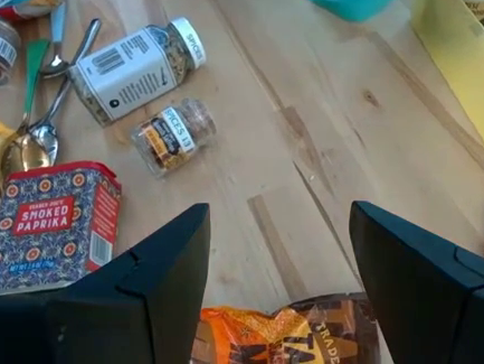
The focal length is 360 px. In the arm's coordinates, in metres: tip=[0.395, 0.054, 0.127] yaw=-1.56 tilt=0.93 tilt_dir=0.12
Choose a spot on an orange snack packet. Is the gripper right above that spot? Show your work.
Orange snack packet: pixel (283, 336)
Where the gripper would land: (301, 306)
Gap right in the image ≈ -0.011 m
Gap up in the image ≈ -0.017 m
Image right, in the arm's axes = (cos(yaw), sin(yaw)) = (cos(-1.56), sin(-1.56)) = (0.011, -1.000)
Image up, in the arm's axes = (-sin(yaw), cos(yaw)) = (1.000, 0.011)
Move = gap right × image right + gap up × image up = -0.011 × (0.011, -1.000) + (-0.017) × (1.000, 0.011) = (-0.017, 0.011) m
New position = tip + move = (0.395, 0.054) + (-0.017, 0.011) = (0.378, 0.065) m
Distance to move = √((-0.017)² + 0.011²) = 0.02025 m
Lined up (within 0.02 m)? 0.02025 ≥ 0.02, so no
